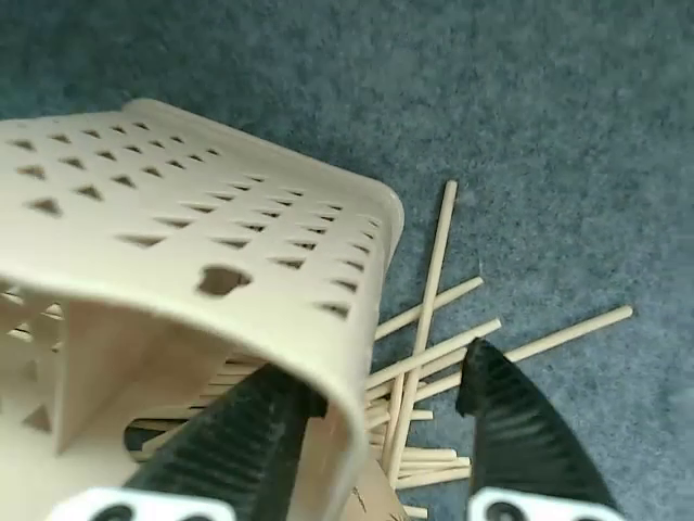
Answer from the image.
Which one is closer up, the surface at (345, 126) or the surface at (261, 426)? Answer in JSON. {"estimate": "surface at (261, 426)"}
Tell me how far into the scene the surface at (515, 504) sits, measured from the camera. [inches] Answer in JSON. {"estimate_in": 2.9}
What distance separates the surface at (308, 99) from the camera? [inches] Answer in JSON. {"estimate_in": 9.8}
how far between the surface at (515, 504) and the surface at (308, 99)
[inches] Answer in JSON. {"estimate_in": 8.6}
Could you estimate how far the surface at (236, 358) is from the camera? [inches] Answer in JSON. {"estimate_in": 9.8}
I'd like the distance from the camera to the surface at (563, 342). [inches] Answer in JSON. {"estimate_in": 9.9}
